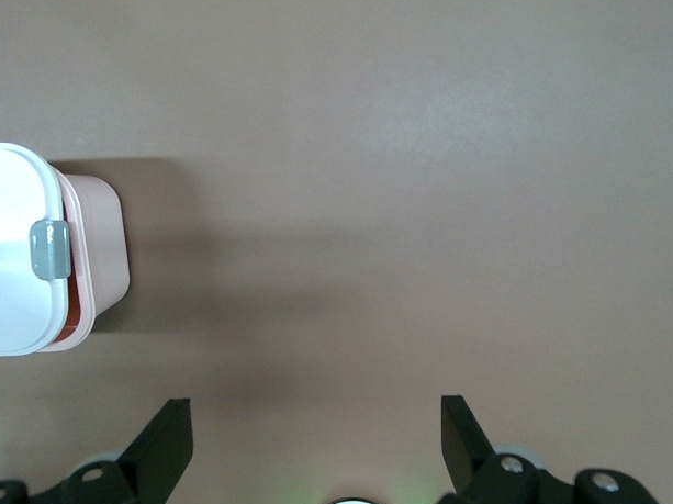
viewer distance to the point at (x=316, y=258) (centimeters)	63.5
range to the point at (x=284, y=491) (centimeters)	71.6
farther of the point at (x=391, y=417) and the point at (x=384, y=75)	point at (x=391, y=417)
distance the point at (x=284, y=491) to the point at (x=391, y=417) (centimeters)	22.8
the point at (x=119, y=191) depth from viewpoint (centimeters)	63.8
